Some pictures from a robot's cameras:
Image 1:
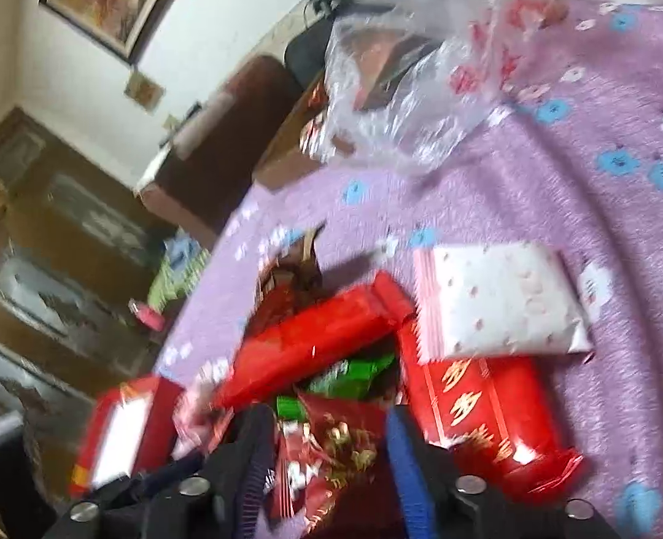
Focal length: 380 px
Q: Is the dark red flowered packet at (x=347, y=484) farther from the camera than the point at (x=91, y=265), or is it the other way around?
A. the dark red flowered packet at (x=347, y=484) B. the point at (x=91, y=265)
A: B
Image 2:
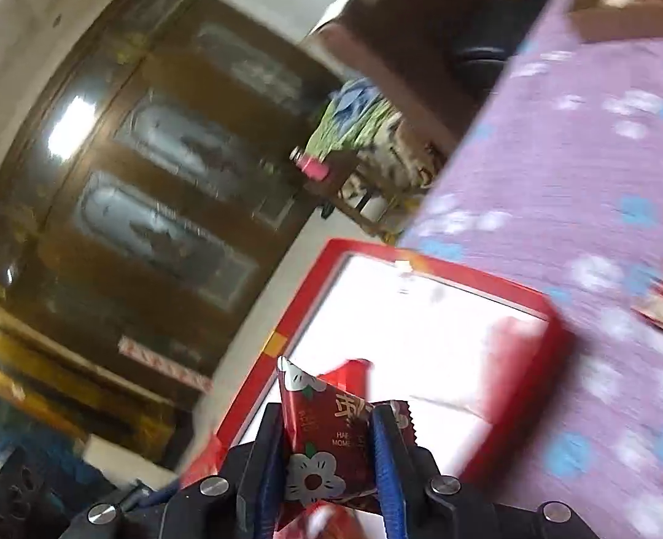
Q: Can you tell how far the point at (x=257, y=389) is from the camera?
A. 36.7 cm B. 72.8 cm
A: A
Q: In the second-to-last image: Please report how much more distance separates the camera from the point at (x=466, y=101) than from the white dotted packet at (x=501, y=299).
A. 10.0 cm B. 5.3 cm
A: A
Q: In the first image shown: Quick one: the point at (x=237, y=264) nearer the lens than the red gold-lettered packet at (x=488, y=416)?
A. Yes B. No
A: B
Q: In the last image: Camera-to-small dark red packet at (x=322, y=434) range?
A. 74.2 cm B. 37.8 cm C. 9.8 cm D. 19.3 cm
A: C
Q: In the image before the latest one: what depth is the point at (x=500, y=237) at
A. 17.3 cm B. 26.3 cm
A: A
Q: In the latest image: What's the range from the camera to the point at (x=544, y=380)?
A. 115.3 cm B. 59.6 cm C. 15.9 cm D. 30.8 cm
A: C
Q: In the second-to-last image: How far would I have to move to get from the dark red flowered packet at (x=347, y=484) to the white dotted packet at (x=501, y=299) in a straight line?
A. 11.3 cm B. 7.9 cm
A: B
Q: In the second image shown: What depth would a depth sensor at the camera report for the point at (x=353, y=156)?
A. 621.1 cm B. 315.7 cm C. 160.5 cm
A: C
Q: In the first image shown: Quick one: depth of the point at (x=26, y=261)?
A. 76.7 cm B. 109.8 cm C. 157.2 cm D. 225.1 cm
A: D
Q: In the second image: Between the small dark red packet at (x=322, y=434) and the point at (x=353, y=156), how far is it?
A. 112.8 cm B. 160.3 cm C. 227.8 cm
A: B
